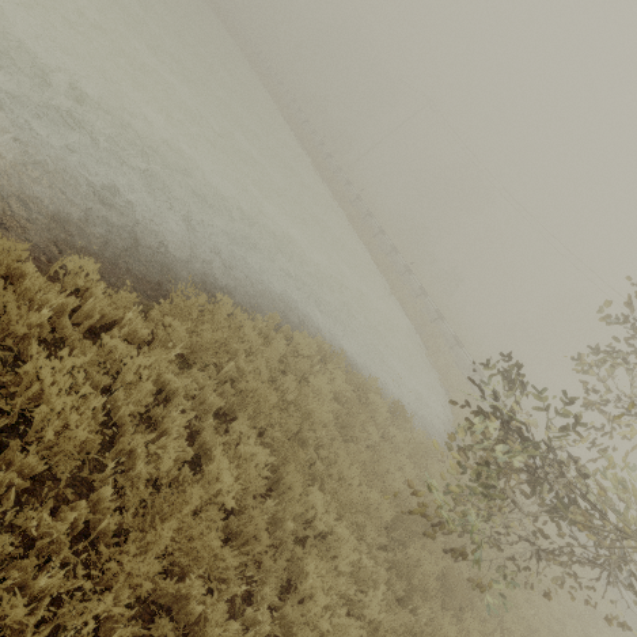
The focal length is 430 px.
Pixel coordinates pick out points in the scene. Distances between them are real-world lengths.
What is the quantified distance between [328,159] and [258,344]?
3489cm

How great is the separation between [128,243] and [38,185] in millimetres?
1479

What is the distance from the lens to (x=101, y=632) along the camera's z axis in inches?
136

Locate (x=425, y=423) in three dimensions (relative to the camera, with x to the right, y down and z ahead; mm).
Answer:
(3396, 3276, 14570)

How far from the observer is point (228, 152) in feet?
52.1

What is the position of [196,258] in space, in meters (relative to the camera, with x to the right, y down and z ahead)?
(-2.41, -1.20, 8.33)

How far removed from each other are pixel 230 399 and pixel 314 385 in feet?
7.51

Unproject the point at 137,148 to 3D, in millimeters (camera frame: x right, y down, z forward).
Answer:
(-4119, -3880, 9338)

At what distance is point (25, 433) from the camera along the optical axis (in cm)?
378

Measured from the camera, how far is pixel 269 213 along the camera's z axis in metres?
15.1

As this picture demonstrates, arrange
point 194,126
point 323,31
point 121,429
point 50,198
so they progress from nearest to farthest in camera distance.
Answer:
point 121,429 < point 50,198 < point 194,126 < point 323,31

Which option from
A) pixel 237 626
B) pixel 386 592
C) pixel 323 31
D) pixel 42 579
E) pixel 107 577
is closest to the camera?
pixel 42 579

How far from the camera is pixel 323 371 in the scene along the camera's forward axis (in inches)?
363

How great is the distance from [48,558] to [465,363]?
26.7 meters

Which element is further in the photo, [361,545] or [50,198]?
[361,545]

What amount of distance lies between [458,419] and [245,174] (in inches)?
478

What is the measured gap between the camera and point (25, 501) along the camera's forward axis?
3.50m

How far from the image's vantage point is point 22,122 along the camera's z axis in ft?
20.8

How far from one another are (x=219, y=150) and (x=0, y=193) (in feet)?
35.9

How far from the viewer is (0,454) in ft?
11.6

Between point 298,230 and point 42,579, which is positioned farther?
point 298,230

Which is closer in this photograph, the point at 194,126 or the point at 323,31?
the point at 194,126

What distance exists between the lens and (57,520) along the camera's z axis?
11.5 feet
